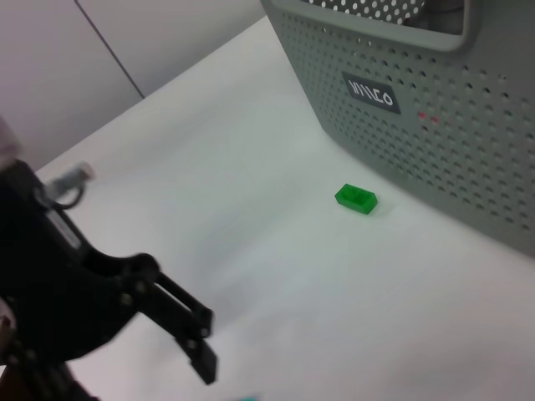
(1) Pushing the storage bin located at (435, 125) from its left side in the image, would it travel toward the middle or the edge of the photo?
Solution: the edge
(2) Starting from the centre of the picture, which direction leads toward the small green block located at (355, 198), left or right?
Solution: right
